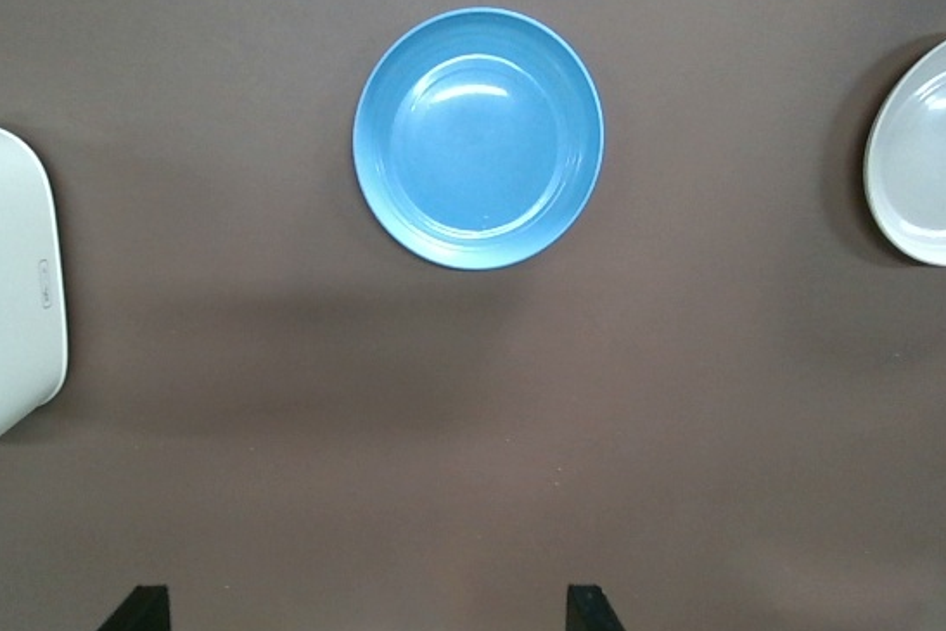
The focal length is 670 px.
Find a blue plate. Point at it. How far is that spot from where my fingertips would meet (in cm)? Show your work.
Where the fingertips would meet: pixel (372, 597), depth: about 16.4 cm
Blue plate: pixel (479, 121), depth: about 54.1 cm
Ahead = object depth - fingertip depth = 54.1 - 16.4 = 37.7 cm
Right of the fingertips: about 6.3 cm
Down from the fingertips: about -24.2 cm
Straight-line distance = sqrt(ahead^2 + right^2 + down^2) = sqrt(37.7^2 + 6.3^2 + (-24.2)^2) = 45.2 cm
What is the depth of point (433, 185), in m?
0.55
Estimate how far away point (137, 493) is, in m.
0.62
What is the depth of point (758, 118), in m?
0.56
